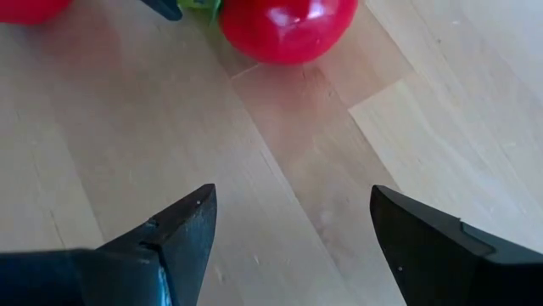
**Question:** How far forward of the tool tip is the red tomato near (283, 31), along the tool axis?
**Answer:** 3.9 cm

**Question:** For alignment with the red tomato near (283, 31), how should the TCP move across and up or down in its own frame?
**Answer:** 0.5 cm to the left / 6.3 cm up

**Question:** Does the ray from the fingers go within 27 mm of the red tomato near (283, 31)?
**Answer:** no

